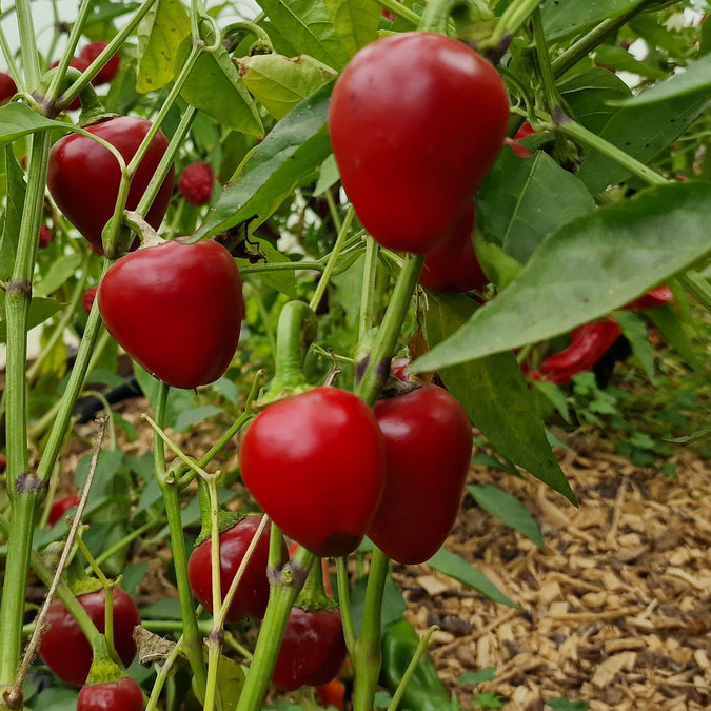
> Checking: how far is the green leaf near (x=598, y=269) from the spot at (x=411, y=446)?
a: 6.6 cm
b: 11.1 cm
a
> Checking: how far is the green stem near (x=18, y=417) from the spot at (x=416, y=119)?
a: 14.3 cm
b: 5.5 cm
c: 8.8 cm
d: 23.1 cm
a
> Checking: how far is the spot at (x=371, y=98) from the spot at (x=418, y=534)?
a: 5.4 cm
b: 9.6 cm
b
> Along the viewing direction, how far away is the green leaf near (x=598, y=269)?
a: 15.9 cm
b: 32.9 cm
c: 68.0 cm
a
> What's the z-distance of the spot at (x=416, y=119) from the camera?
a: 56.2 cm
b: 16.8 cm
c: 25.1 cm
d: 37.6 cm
b
